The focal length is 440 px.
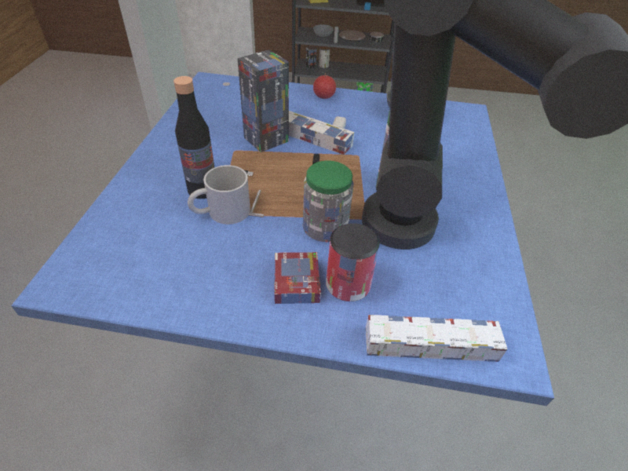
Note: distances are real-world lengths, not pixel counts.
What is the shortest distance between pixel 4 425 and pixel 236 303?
1.261 meters

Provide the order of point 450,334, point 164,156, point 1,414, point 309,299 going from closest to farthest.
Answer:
point 450,334, point 309,299, point 164,156, point 1,414

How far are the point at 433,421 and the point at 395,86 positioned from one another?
1247 millimetres

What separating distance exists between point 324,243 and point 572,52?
1.513 feet

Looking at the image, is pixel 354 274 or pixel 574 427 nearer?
pixel 354 274

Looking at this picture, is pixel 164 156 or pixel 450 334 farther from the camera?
pixel 164 156

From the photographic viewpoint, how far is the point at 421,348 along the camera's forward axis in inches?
24.22

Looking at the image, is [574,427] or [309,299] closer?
[309,299]

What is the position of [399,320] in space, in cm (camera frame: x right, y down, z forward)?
(12.5, 12.4, 63.6)

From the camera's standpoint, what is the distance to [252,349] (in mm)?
645

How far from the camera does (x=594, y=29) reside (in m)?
0.495

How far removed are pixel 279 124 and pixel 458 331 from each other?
1.919 feet

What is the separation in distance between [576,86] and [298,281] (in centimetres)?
44.7

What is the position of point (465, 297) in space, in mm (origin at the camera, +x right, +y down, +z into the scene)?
(248, 101, 717)

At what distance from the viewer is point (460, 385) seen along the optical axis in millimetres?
620

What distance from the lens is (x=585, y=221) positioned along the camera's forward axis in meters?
2.247

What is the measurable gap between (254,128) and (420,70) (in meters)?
0.459

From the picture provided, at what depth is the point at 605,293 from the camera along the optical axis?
6.297 feet

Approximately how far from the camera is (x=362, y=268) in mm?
642

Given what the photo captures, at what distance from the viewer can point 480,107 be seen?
1167mm

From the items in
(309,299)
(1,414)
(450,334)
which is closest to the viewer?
(450,334)

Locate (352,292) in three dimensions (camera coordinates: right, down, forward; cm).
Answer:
(6.0, 8.9, 68.0)

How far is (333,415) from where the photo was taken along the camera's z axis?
4.892 feet
